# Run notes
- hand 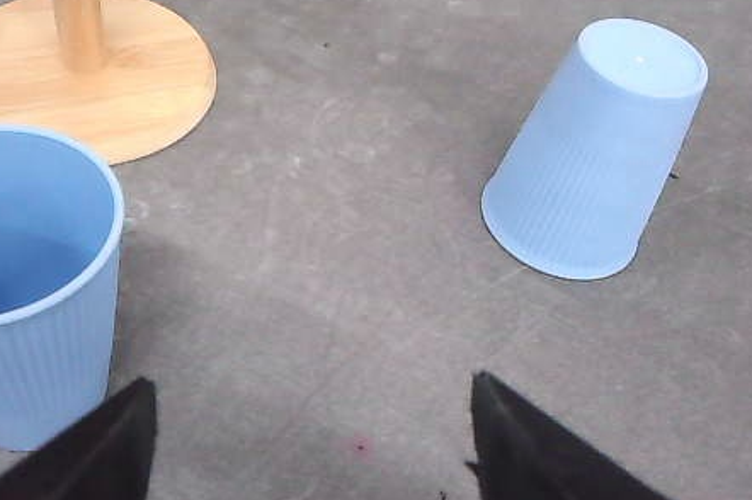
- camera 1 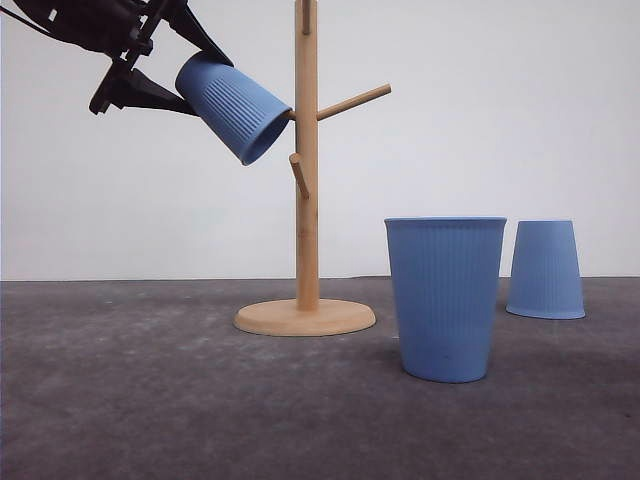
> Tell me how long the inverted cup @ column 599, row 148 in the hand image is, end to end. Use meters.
about 0.127 m
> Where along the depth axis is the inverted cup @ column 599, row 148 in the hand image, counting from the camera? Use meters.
about 0.337 m
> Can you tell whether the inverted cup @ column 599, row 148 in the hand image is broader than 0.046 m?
yes
